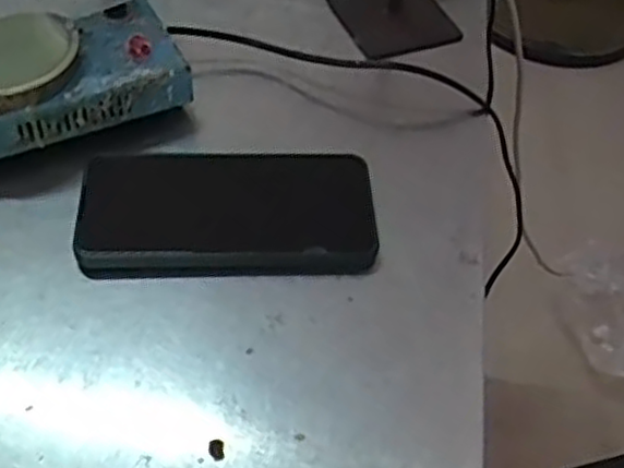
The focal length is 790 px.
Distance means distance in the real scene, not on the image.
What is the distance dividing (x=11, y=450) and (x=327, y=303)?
0.578 feet

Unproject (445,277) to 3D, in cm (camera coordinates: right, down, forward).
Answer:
(7.7, 2.5, 45.7)

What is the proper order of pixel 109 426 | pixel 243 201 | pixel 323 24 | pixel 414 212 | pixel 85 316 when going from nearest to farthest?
1. pixel 109 426
2. pixel 85 316
3. pixel 243 201
4. pixel 414 212
5. pixel 323 24

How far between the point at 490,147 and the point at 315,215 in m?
0.165

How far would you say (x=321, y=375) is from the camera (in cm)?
40.8

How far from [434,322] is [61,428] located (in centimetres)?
20.2

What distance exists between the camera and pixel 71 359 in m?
0.404

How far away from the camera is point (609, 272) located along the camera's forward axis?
131.7 centimetres

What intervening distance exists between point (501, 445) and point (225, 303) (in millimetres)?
1033

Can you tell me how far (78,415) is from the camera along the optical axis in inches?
15.14

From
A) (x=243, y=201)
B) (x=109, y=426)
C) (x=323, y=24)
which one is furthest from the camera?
(x=323, y=24)

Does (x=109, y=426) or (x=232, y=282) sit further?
(x=232, y=282)

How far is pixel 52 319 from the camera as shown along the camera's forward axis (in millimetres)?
418

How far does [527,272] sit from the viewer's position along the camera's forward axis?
1367 mm

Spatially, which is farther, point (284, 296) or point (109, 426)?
point (284, 296)

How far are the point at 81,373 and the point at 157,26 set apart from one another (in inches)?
9.35

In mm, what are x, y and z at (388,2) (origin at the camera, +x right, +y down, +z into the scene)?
(58, -174, 591)

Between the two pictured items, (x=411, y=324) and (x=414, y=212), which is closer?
(x=411, y=324)

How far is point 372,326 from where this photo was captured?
429mm

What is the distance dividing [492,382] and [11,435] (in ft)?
3.376

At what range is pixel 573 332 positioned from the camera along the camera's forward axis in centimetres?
134.9

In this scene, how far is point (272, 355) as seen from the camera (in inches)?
16.27

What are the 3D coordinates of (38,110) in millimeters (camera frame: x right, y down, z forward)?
(-160, -72, 460)
